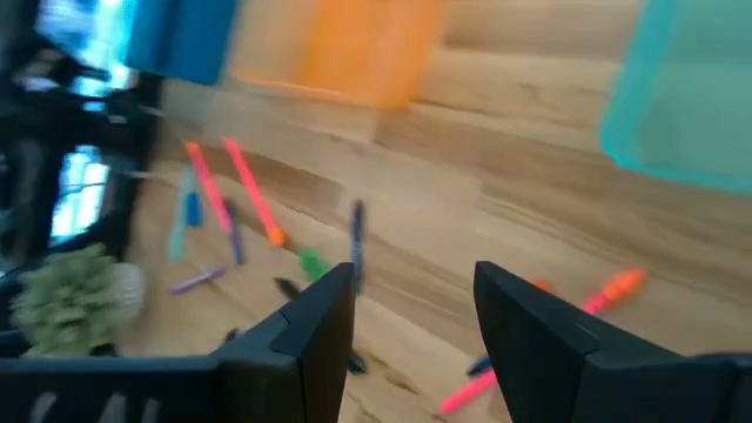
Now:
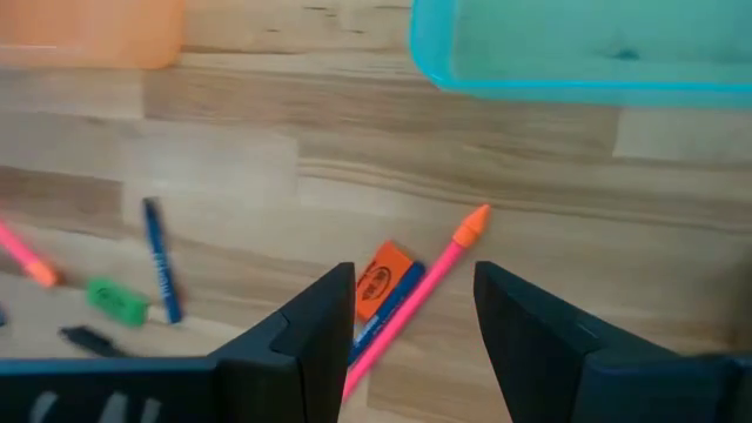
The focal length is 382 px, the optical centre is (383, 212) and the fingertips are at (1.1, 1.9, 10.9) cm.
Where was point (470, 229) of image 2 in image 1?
[618, 287]
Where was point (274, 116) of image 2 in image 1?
[469, 160]
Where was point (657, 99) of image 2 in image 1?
out of view
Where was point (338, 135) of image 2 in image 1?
[518, 184]
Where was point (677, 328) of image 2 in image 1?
out of view
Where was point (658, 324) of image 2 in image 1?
out of view
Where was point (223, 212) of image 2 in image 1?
[411, 223]
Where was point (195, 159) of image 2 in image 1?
[400, 179]
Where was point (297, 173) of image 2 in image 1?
[478, 207]
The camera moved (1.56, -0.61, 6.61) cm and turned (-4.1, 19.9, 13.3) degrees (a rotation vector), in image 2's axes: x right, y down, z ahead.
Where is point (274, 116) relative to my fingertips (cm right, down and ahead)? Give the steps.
Match in image 1: (469, 160)
Lens distortion: small
Corrected for the turn = (469, 160) rotated by (4.1, -19.9, -13.3) degrees = (318, 130)
Disparity in x = 318 - 274 = 44 px
Pixels from centre = 318 - 383 = -65 px
Depth = (focal length · move right - pixels from centre · move ahead) / disparity = (382 · 1.56 - (-65) · 6.61) / 44 = (595.92 - (-429.65)) / 44 = 1025.57 / 44 = 23.3 cm
Right of the camera = (x - centre x) · depth / focal length = (274 - 383) · 23.3 / 382 = -6.6 cm
Down from the camera = (y - centre y) · depth / focal length = (116 - 212) · 23.3 / 382 = -5.9 cm
Offset = (right, down, depth) - fingertips = (-6.6, -5.9, 23.3) - (1.1, 1.9, 10.9) = (-7.7, -7.8, 12.4) cm
Between the fingers? no
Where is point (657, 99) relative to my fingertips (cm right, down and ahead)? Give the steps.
Match in image 1: out of view, so can't triangulate
Estimated depth ≈ 17.5 cm
Right of the camera ≈ 12.7 cm
Down from the camera ≈ -5.3 cm
Offset = (right, down, depth) - fingertips = (12.7, -5.3, 17.5) - (1.1, 1.9, 10.9) = (11.6, -7.2, 6.6) cm
Between the fingers? no
